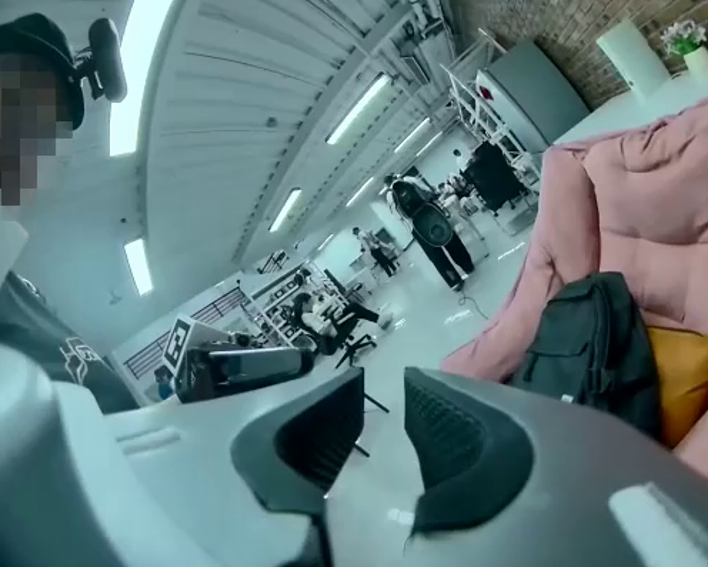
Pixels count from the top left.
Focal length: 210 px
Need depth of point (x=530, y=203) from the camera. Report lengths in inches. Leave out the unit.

86.1

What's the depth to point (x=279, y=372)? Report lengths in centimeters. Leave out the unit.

20.5

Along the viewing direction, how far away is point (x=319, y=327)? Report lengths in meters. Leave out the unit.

2.281

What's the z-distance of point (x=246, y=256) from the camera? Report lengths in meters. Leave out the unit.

4.199

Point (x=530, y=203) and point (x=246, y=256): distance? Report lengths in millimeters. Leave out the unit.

4977

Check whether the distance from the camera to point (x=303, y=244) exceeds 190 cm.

yes

